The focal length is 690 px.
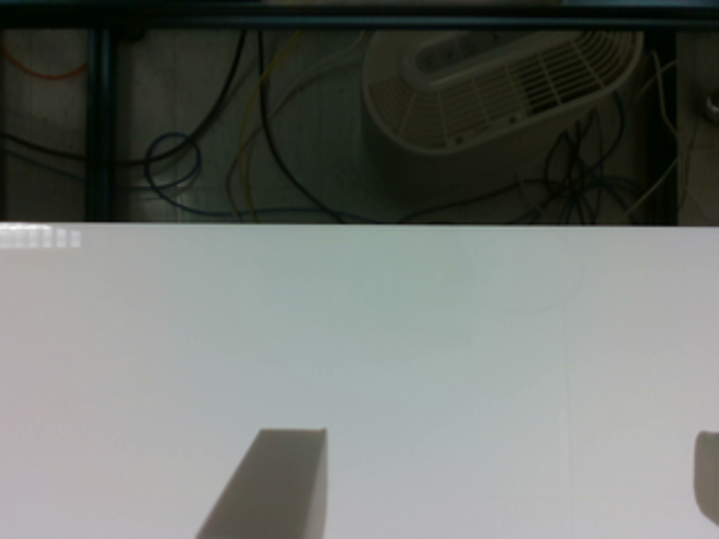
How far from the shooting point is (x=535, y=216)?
146.9 cm

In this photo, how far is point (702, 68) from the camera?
58.31 inches

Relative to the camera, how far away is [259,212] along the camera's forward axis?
1.490 metres

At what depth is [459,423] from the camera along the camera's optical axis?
443 mm

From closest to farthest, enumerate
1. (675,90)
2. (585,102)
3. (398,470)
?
(398,470) < (585,102) < (675,90)

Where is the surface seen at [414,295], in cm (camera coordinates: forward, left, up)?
(45.9, -3.6, -1.8)

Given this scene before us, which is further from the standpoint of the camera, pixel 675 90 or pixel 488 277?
pixel 675 90

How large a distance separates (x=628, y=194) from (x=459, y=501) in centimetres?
118.9

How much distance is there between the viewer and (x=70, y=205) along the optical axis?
1.484 m

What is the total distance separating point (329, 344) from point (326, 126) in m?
1.103

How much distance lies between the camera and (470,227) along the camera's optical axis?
45.8 centimetres

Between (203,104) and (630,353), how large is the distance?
4.069 ft

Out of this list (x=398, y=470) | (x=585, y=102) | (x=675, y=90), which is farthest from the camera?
(x=675, y=90)

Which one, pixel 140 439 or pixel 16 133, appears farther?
pixel 16 133

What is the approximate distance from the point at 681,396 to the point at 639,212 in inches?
43.45

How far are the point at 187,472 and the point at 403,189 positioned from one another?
988 millimetres

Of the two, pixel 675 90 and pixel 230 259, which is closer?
pixel 230 259

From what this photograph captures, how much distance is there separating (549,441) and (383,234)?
0.171 metres

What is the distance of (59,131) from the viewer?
1.496m

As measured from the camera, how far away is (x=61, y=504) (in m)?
0.442

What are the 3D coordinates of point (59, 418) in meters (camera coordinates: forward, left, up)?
(0.444, 0.192, -0.096)

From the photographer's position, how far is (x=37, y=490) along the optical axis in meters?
0.442

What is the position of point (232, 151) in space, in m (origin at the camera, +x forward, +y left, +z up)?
(1.495, 0.278, 0.253)
